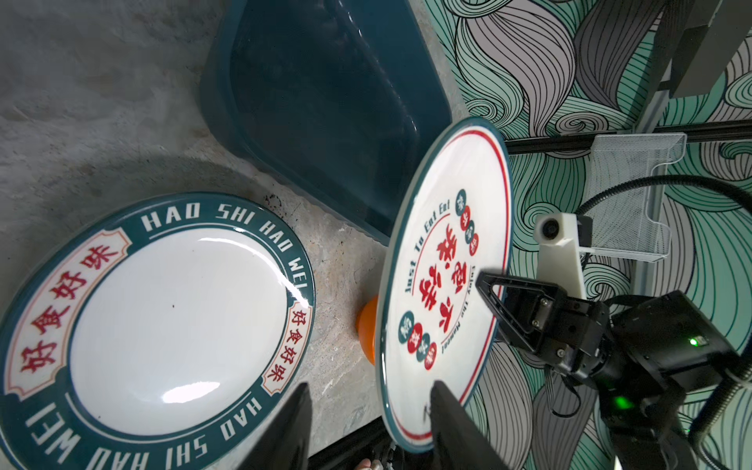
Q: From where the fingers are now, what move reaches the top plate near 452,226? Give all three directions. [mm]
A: You'd move 61 mm right, 13 mm up and 111 mm forward.
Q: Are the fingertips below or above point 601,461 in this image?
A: The fingertips appear above point 601,461 in the image.
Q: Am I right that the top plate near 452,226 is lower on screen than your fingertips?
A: No.
